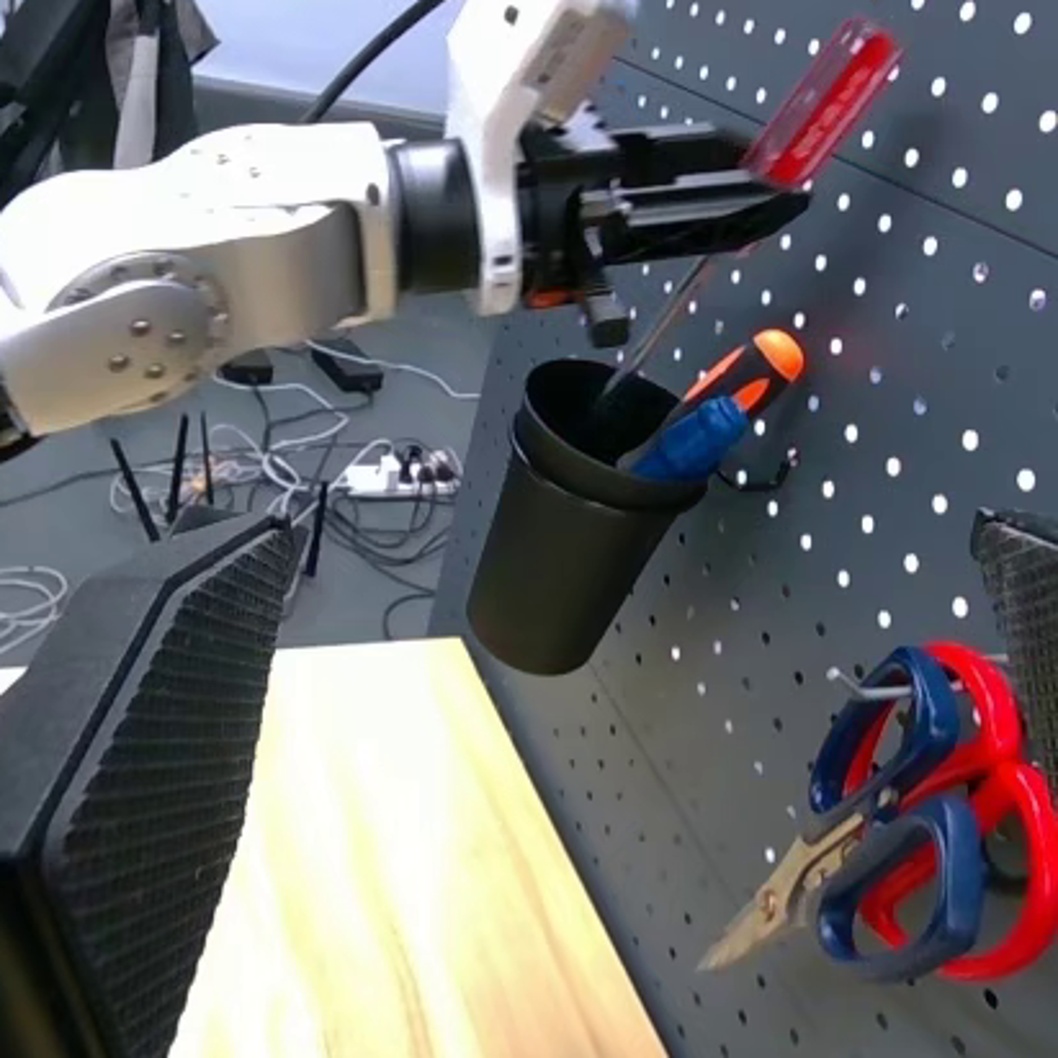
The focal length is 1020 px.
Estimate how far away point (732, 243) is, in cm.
32.0
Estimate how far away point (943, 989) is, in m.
0.302
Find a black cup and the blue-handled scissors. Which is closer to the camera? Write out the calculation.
Black cup: pixel (580, 526), depth ≈ 35.4 cm
Blue-handled scissors: pixel (879, 773), depth ≈ 27.9 cm
Depths: 27.9 < 35.4
Closer to the camera: blue-handled scissors
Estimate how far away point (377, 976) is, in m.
0.457
